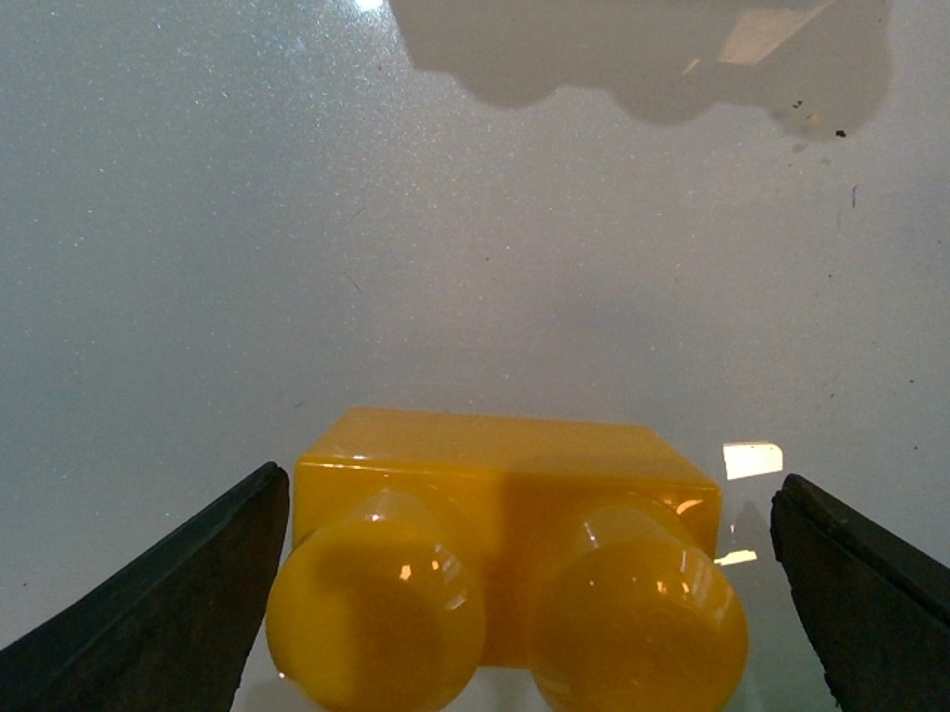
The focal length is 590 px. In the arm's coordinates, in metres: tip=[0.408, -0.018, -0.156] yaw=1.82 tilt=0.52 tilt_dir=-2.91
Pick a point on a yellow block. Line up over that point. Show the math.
Yellow block: at (506, 497)
Spot straight below the gripper: (525, 489)
Gap right in the image ≈ -0.005 m
Gap up in the image ≈ 0.002 m
Image right, in the arm's axes = (cos(yaw), sin(yaw)) = (cos(1.82), sin(1.82)) = (-0.247, 0.969)
Image up, in the arm's axes = (-sin(yaw), cos(yaw)) = (-0.969, -0.247)
Move = gap right · image right + gap up · image up = -0.005 · (-0.247, 0.969) + 0.002 · (-0.969, -0.247) = (-0.001, -0.005) m
New position = tip + move = (0.408, -0.018) + (-0.001, -0.005) = (0.407, -0.023) m
Distance to move = √((-0.001)² + (-0.005)²) = 0.005 m
Lined up before moving (within 0.02 m)? 0.005 < 0.02, so yes
